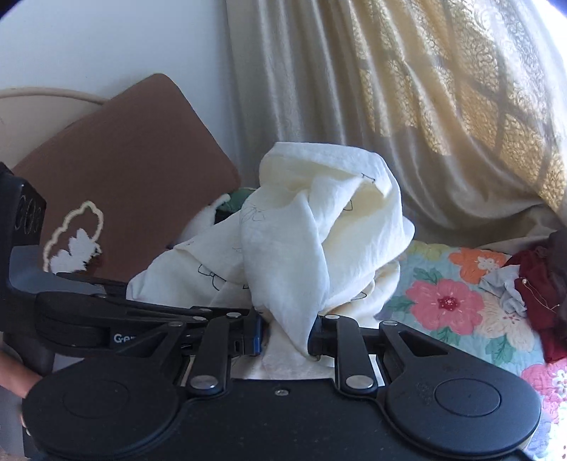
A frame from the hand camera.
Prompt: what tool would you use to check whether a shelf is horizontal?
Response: a spirit level

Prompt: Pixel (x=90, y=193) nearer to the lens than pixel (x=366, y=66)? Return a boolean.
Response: True

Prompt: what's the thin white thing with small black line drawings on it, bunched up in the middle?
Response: it's a piece of white fabric, maybe a garment, with little black line drawings printed on it.

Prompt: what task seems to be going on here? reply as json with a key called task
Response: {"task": "picking up or handling a piece of cloth on a bed"}

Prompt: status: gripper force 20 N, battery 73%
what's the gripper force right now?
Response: 20 N

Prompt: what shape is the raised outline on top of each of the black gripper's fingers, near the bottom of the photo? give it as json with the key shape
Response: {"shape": "oval"}

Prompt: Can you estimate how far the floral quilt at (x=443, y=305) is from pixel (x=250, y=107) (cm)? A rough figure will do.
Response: 89

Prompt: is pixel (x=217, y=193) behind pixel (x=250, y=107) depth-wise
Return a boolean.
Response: False

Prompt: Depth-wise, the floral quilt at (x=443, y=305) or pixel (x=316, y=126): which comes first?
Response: floral quilt at (x=443, y=305)

